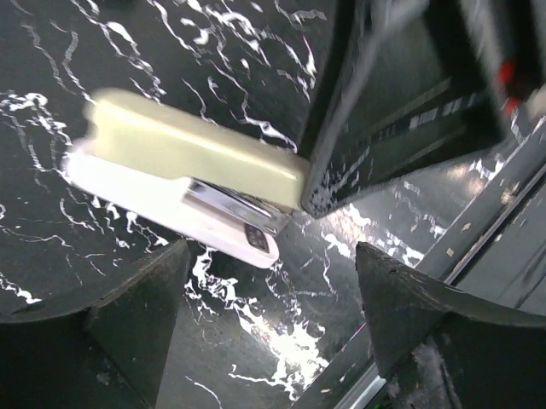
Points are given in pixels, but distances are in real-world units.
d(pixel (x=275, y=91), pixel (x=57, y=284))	26.9 cm.
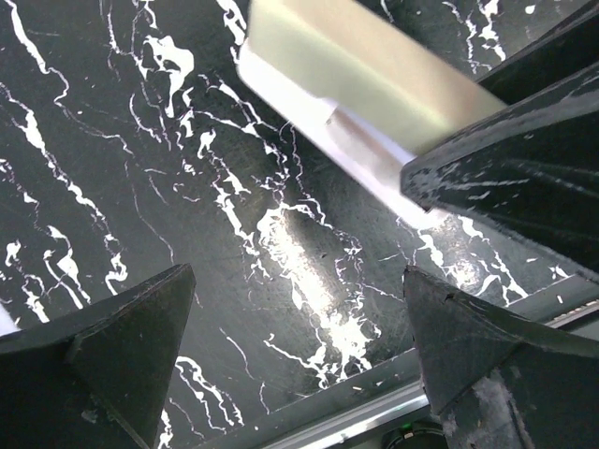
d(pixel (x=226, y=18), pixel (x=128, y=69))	8.3 cm.
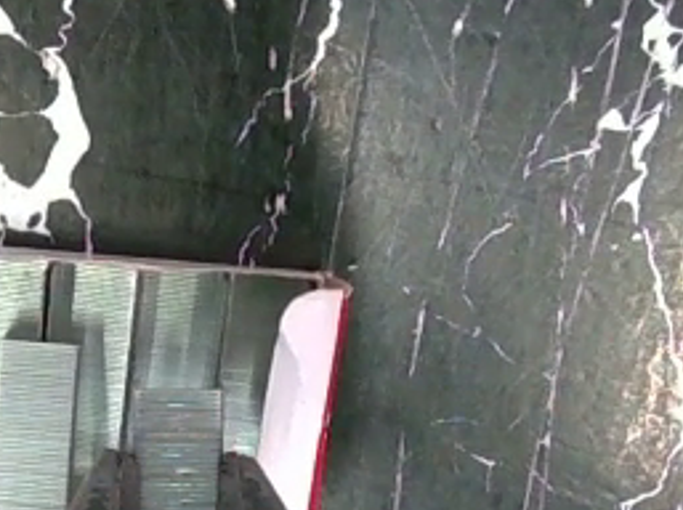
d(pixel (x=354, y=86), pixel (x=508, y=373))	5.1 cm.
